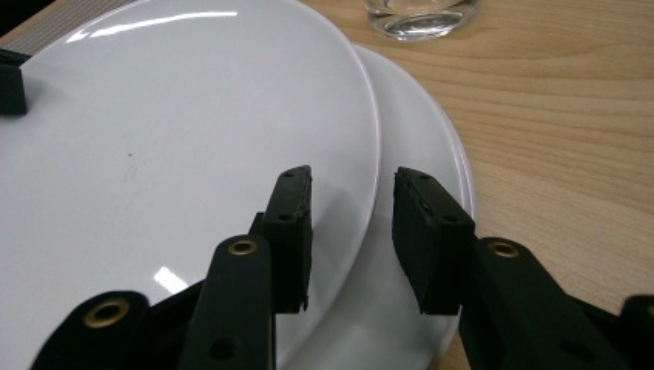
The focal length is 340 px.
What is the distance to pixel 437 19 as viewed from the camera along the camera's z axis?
175 millimetres

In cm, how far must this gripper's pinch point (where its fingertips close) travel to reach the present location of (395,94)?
6.0

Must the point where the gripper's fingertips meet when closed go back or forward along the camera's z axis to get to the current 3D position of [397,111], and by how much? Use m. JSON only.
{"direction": "forward", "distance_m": 0.024}

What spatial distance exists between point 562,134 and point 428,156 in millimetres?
61

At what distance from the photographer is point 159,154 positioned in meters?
0.17

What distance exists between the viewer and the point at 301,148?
0.442 feet

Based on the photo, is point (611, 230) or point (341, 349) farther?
point (611, 230)

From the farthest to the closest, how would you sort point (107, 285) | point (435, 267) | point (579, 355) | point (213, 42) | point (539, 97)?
point (213, 42) → point (539, 97) → point (107, 285) → point (435, 267) → point (579, 355)

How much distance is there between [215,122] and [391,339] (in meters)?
0.13

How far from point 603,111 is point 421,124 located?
0.244 feet

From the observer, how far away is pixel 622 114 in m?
0.13

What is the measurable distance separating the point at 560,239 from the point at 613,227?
1.7cm

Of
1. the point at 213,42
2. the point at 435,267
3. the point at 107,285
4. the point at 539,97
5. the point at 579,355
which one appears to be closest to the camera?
the point at 579,355

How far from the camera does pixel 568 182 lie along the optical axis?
122 millimetres

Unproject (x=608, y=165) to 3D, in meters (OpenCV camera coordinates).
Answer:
(0.103, -0.007, 0.121)

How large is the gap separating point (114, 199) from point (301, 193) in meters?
0.12

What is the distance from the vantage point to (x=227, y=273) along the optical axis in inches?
2.40

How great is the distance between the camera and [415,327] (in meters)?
0.09

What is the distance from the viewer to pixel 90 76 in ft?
0.58

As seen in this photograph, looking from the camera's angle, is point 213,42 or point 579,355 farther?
point 213,42

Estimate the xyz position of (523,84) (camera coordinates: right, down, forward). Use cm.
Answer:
(9.0, -4.6, 15.2)

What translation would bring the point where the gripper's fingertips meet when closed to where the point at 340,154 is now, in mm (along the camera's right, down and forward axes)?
(-4, -17, 6)

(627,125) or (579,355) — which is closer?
(579,355)

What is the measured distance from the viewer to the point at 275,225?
0.07 meters

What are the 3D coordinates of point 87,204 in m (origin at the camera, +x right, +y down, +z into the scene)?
(-0.112, 0.009, 0.155)

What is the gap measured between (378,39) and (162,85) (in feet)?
0.40

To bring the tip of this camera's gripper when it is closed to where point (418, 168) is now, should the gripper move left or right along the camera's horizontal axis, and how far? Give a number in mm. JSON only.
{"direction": "right", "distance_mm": 22}
